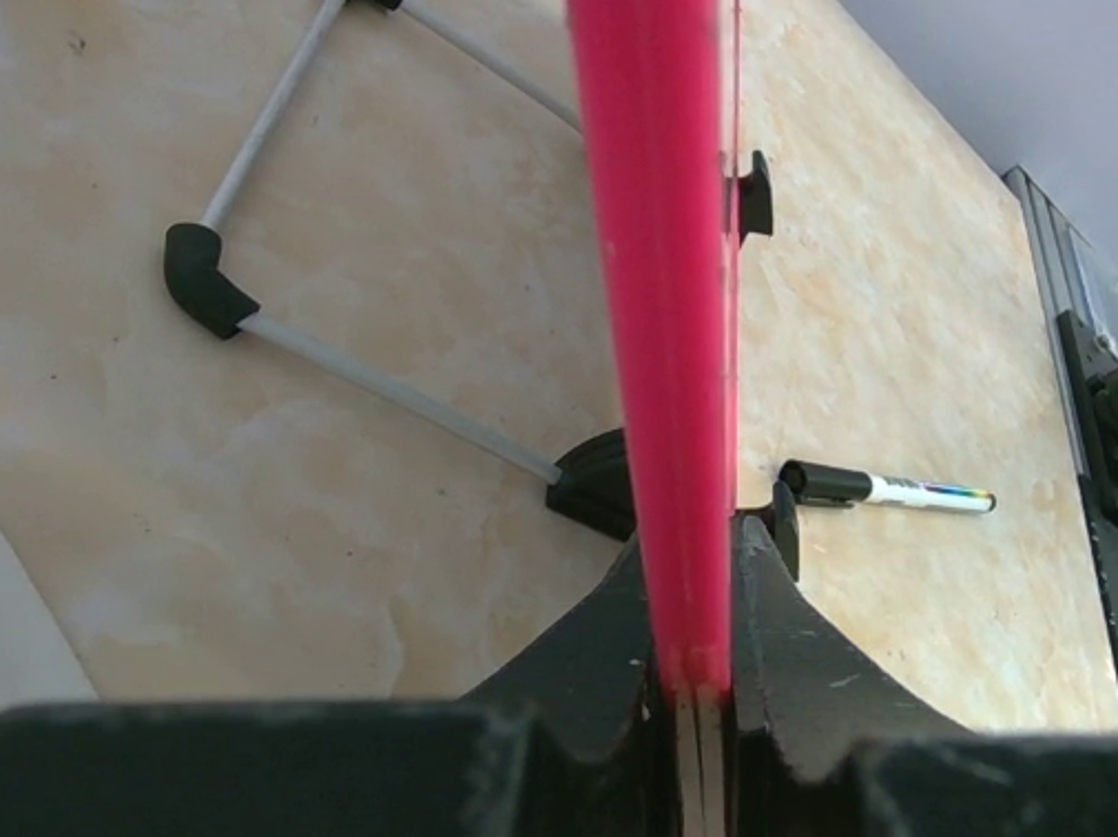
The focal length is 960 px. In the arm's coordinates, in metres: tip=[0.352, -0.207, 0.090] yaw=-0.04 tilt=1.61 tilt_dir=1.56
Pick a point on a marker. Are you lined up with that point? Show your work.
Marker: at (824, 483)
Going straight down, the gripper lands at: (475, 701)
Gap right in the image ~ 0.115 m
Gap up in the image ~ 0.118 m
Image right, in the arm's axes = (cos(yaw), sin(yaw)) = (cos(-0.04), sin(-0.04)) = (0.999, -0.040)
Image up, in the arm's axes = (-sin(yaw), cos(yaw)) = (0.040, 0.999)
Move = gap right * image right + gap up * image up = 0.115 * (0.999, -0.040) + 0.118 * (0.040, 0.999) = (0.120, 0.113) m
Target = tip + move = (0.352, -0.207) + (0.120, 0.113) = (0.472, -0.094) m
Distance to move = sqrt(0.120**2 + 0.113**2) = 0.165 m
Lined up (within 0.02 m)? 0.165 >= 0.02, so no
